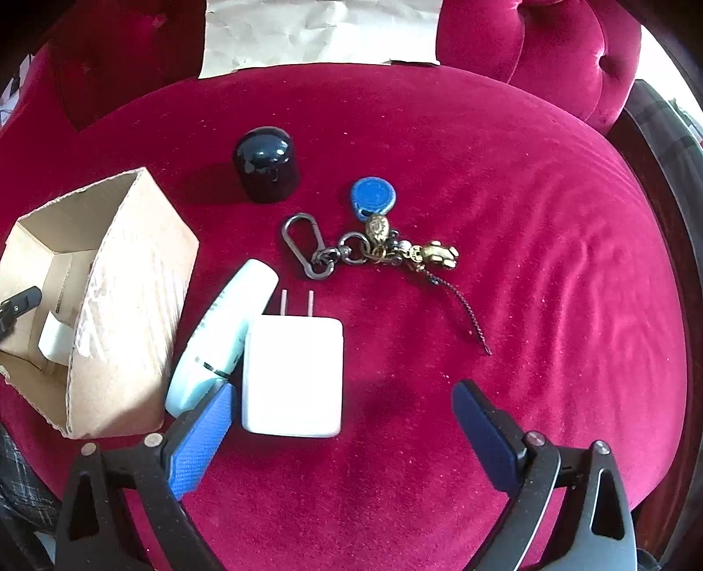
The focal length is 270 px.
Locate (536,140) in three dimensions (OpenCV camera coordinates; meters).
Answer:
(0.191, -0.166, 0.183)

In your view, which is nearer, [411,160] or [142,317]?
[142,317]

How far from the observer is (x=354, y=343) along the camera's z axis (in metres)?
0.131

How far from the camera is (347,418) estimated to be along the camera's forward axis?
0.120m

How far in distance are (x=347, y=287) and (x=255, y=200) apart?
0.263 feet

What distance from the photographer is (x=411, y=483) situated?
11.1 cm

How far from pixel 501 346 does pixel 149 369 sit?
18.3cm

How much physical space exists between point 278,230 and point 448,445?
0.149m

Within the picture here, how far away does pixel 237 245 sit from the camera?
0.475 feet

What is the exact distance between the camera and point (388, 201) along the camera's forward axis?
0.149 meters

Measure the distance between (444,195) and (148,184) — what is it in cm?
16.7

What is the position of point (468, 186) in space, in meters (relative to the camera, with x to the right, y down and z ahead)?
(0.083, -0.081, 0.159)

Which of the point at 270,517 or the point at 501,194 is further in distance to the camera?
the point at 501,194

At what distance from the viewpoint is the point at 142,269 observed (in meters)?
0.093

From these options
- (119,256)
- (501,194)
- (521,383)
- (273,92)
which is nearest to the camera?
(119,256)

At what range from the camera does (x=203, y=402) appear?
89mm

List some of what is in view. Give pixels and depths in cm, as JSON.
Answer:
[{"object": "white wall charger", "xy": [294, 373], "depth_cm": 10.5}, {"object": "pale blue-white tube", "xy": [222, 335], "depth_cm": 11.2}, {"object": "dark round cap", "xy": [266, 164], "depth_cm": 12.6}, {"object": "blue fob", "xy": [373, 196], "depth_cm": 15.0}, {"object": "box", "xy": [128, 307], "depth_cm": 8.5}]

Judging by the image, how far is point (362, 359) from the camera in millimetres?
129
